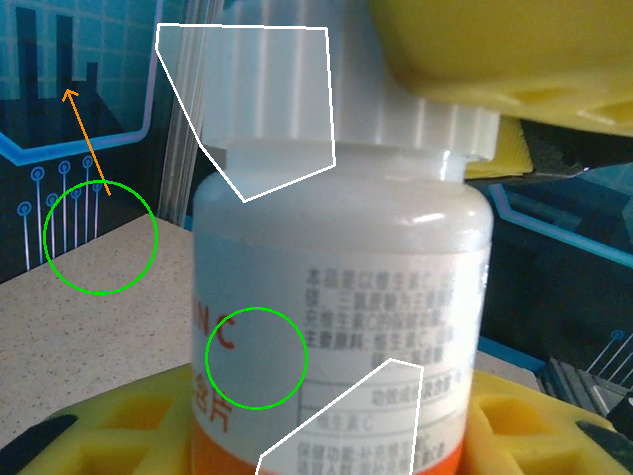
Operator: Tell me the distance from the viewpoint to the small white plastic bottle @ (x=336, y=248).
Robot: 4.6 cm.
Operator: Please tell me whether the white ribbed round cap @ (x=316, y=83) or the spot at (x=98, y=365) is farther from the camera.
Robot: The spot at (x=98, y=365).
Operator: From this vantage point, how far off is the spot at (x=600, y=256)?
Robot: 57.5 cm.
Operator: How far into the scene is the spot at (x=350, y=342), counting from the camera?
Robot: 4.7 cm.
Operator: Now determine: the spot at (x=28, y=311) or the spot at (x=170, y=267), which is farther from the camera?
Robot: The spot at (x=170, y=267).
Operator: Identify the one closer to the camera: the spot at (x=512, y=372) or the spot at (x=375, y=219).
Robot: The spot at (x=375, y=219).
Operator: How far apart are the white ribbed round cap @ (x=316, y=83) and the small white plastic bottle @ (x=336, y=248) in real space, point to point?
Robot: 2.0 cm.
